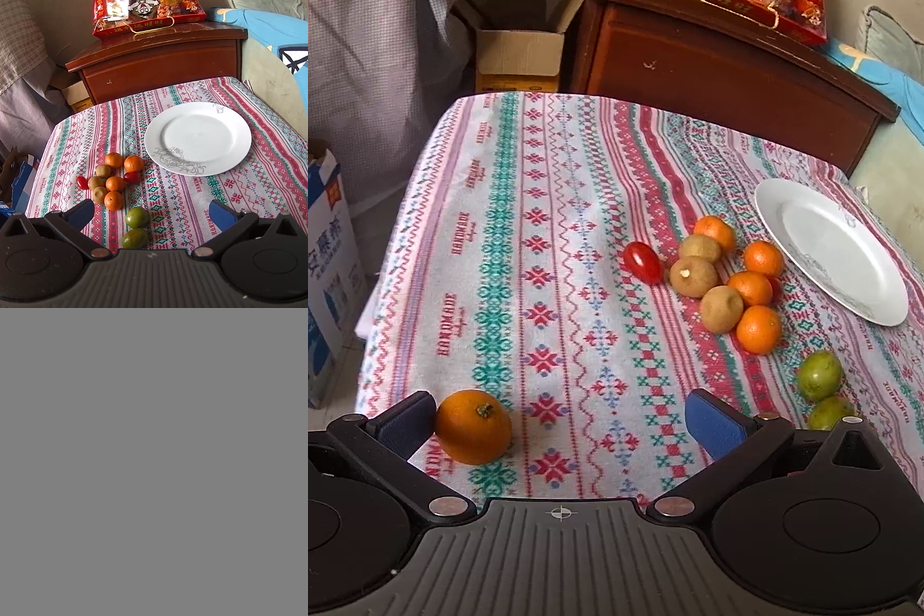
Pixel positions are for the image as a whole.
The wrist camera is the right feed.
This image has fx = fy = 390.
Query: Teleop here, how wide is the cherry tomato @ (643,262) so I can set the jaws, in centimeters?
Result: 2.0 cm.
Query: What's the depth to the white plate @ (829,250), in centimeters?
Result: 31.8 cm.
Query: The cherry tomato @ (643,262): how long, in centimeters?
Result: 3.1 cm.
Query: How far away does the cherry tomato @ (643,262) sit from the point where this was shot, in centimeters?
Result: 23.5 cm.
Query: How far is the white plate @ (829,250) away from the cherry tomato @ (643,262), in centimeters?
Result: 23.5 cm.
